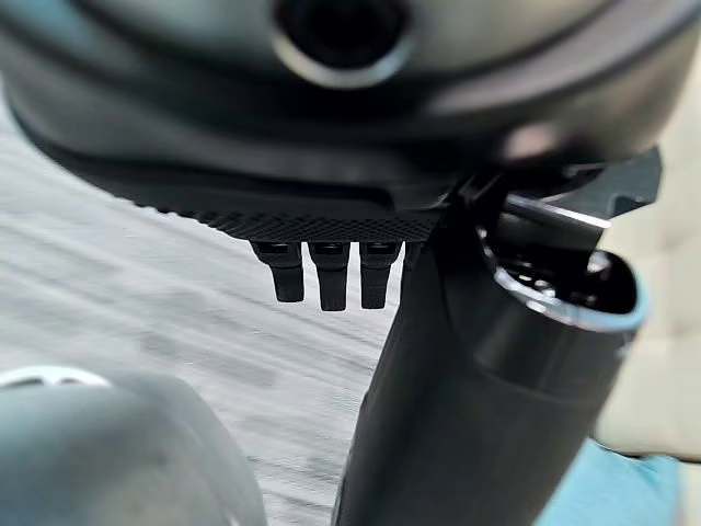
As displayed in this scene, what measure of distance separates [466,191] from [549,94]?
0.069 ft

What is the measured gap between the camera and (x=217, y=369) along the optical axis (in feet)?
2.13

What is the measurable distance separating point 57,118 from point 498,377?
3.32 inches

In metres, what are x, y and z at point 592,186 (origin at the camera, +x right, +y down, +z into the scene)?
(0.042, -0.017, 0.063)

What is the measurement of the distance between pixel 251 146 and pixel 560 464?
86 millimetres

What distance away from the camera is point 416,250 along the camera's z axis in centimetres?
9.7

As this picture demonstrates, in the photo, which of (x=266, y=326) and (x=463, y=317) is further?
(x=266, y=326)

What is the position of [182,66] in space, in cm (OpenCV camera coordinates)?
(-2.5, -2.9, 4.5)

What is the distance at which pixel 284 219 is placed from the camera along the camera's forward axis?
0.08m

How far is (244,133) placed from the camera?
0.05 meters

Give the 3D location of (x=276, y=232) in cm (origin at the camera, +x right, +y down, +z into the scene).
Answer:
(-2.3, -1.1, 8.6)

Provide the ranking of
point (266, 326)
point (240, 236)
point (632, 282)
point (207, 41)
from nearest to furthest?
point (207, 41) < point (632, 282) < point (240, 236) < point (266, 326)

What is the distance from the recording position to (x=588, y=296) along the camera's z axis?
6.8 centimetres

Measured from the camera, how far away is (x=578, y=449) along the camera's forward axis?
7.1cm

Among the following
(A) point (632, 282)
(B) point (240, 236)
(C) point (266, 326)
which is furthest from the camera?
(C) point (266, 326)

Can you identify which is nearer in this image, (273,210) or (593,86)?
(593,86)

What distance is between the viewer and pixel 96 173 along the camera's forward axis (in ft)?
0.19

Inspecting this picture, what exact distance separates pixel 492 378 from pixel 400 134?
0.151 feet

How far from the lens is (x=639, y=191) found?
6.5 centimetres

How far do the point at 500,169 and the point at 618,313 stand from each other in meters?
0.03

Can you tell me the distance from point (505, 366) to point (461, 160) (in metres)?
0.04

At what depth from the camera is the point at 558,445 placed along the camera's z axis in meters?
0.07

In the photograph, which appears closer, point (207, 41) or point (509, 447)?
point (207, 41)
